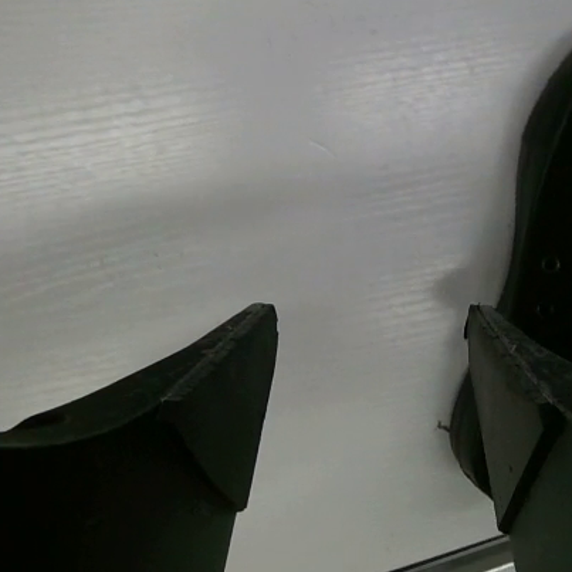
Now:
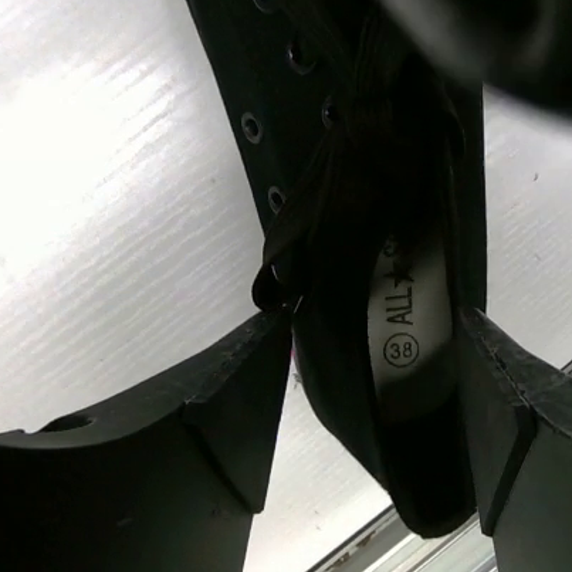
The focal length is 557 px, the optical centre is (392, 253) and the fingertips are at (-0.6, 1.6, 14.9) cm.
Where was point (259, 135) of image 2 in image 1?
[555, 269]
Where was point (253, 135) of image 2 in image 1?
[549, 268]
